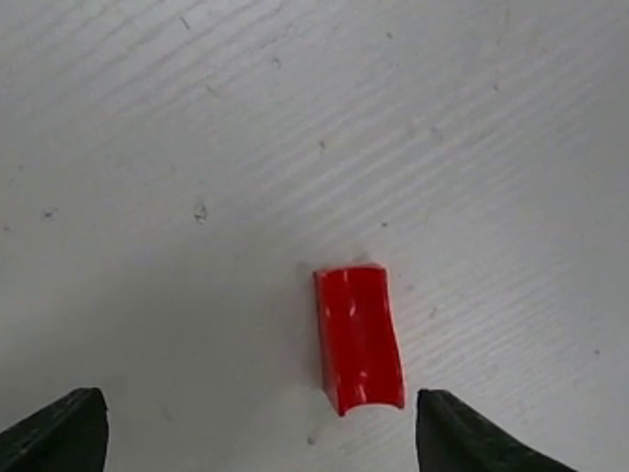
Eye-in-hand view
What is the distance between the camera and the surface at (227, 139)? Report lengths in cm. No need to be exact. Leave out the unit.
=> 17
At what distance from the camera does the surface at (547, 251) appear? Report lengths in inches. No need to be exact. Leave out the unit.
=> 7
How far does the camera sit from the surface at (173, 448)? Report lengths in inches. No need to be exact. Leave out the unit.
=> 7
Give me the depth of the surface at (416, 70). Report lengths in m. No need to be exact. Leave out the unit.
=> 0.18
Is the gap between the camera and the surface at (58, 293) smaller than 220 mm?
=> yep
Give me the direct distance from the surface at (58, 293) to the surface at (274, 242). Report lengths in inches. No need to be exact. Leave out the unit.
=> 2
